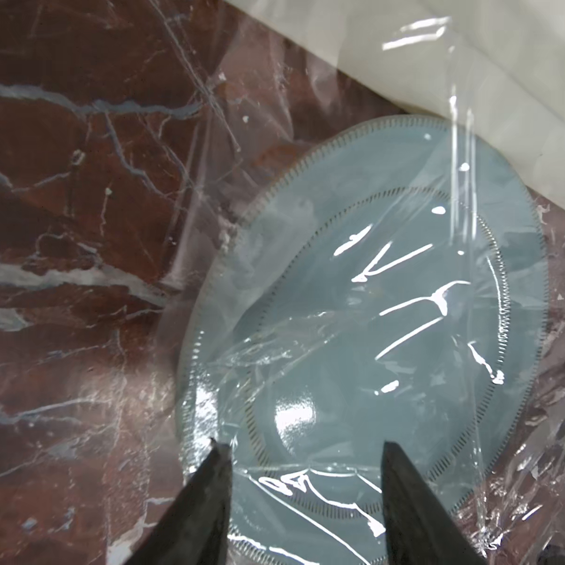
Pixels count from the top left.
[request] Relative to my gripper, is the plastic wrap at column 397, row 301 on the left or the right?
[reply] Pretty sure it's right.
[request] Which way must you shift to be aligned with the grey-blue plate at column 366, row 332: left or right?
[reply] Pretty sure it's right.
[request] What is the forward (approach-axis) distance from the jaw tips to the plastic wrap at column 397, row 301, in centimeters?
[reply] Something like 7.8 centimeters.
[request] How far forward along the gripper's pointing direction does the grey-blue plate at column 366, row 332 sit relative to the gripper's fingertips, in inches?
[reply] Looks like 2.7 inches.
